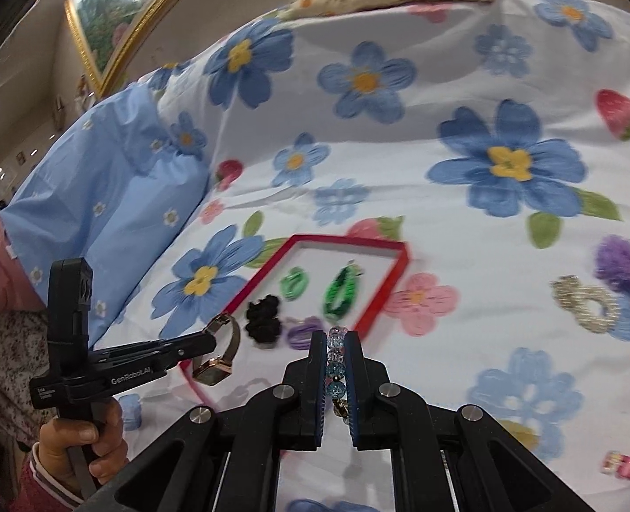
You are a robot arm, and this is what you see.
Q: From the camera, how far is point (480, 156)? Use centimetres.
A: 37.6 cm
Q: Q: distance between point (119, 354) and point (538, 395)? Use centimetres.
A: 37.7 cm
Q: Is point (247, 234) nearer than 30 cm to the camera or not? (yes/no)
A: no
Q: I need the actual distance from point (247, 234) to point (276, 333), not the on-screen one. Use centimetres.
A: 27.5 cm
